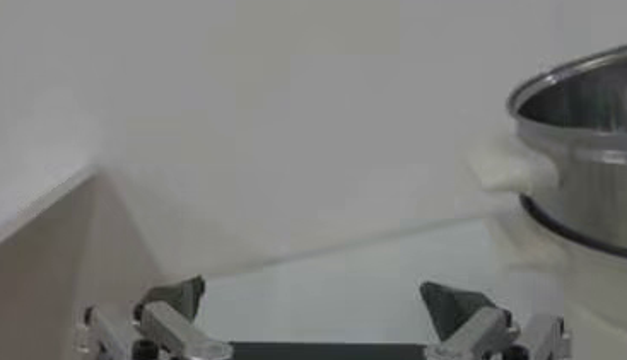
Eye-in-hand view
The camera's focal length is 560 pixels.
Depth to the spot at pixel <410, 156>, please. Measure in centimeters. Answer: Roughly 74.1 centimeters.
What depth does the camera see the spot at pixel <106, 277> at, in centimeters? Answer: Roughly 80.3 centimeters.
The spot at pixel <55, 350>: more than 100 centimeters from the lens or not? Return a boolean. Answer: False
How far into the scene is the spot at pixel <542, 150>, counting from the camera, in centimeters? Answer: Roughly 36.4 centimeters.
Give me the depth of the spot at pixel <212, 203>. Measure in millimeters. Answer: Roughly 768 millimeters.
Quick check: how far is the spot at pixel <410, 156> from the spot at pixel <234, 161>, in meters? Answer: Roughly 0.233 meters.
